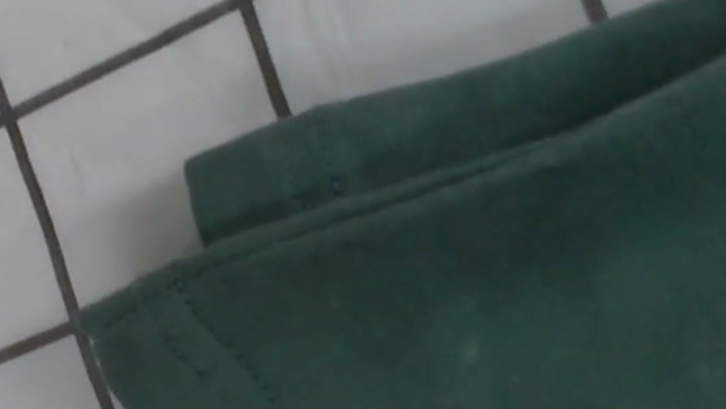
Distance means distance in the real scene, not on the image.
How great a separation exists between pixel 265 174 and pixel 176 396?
3.9 centimetres

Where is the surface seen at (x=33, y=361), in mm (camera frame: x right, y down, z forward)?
(-57, 27, 198)

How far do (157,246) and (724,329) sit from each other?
0.086m

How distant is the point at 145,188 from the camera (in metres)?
0.194

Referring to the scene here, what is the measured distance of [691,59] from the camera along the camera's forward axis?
17.4 cm

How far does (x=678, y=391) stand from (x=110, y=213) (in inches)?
3.64

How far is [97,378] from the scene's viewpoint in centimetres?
19.5

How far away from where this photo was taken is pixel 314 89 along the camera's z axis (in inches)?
7.39

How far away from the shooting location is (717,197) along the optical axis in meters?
0.171

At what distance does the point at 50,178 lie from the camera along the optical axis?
0.199 meters

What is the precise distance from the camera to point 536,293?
6.96 inches

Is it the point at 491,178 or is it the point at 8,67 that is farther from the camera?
the point at 8,67

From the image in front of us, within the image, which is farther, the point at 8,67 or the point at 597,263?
the point at 8,67

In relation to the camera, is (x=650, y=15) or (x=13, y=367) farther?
(x=13, y=367)

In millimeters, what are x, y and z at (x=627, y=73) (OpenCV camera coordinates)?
(36, -18, 175)

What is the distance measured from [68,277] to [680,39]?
10.2 cm

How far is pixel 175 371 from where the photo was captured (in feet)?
0.619

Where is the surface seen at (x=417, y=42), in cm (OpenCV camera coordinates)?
(0.8, -2.4, 18.4)

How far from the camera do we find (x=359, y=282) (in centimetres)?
18.3

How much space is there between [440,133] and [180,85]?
0.044 meters

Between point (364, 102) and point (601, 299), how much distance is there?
4.5 cm
